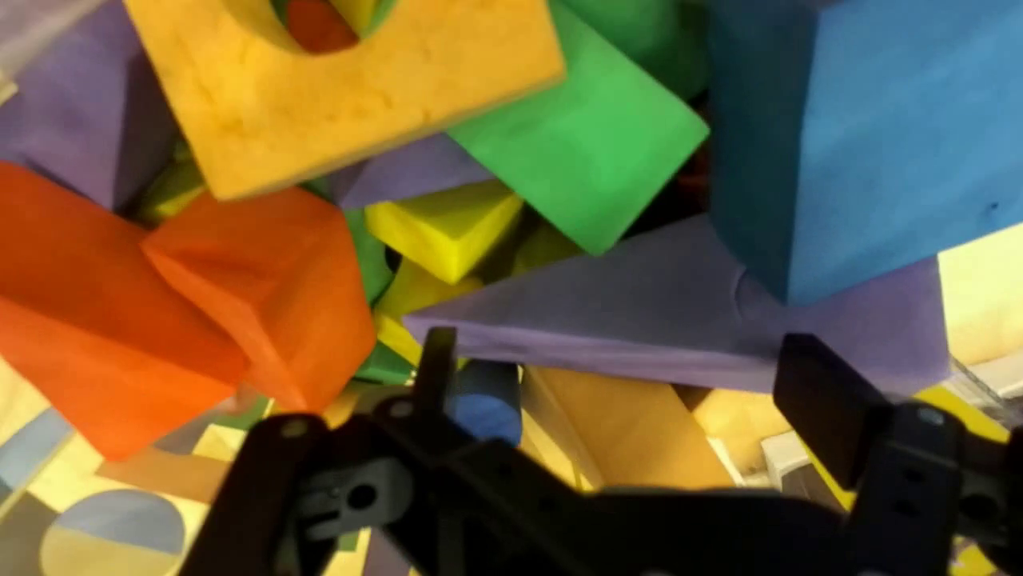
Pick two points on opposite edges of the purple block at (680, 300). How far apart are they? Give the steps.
Actual span ≈ 5.1 cm
Opposite edges: (671, 381), (691, 219)
Span in pixels = √((691 - 671)² + (381 - 219)²) = 163 px
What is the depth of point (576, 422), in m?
0.196
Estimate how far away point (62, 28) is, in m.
0.126
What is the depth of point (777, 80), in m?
0.115
